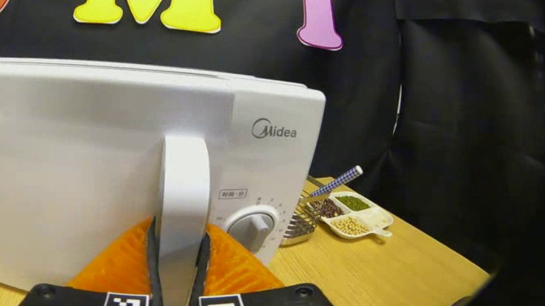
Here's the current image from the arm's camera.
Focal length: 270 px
what is distance of the spot at (18, 24) to the camera
Answer in a sentence.

The spot at (18, 24) is at a depth of 10.7 inches.

What's the z-distance of the spot at (345, 12) from the camera? Answer in a sentence.

From the viewpoint of this photo, the spot at (345, 12) is 26.8 inches away.

Which lies at the greater depth: the spot at (346, 69) or the spot at (69, 105)? Answer in a sentence.

As for the spot at (346, 69) and the spot at (69, 105), the farther away is the spot at (346, 69).

What's the distance between the spot at (121, 189) and the spot at (69, 105)? Reply in plain English.

Straight-line distance, the spot at (121, 189) to the spot at (69, 105): 2.1 inches.

